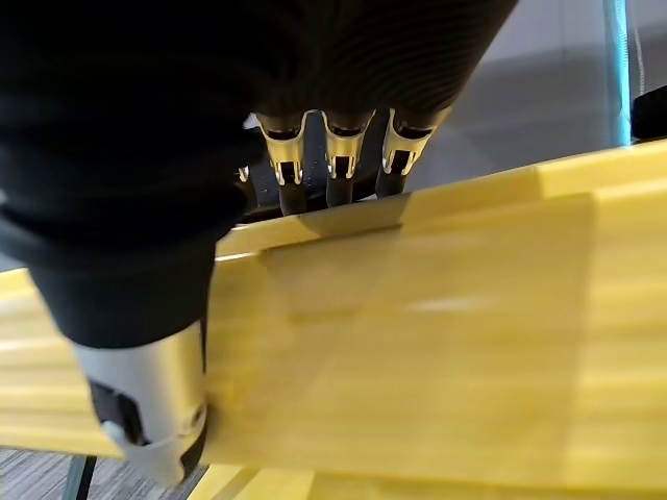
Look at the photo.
Tell me the distance from the viewpoint to the point at (323,81).
0.067 m
Given the point at (262,121) and the point at (152,434), return the one farther from the camera.
the point at (262,121)
Please report the distance between the lens and the point at (480,354).
0.073 m
From the camera, how far is the point at (300,393)?
0.085 m
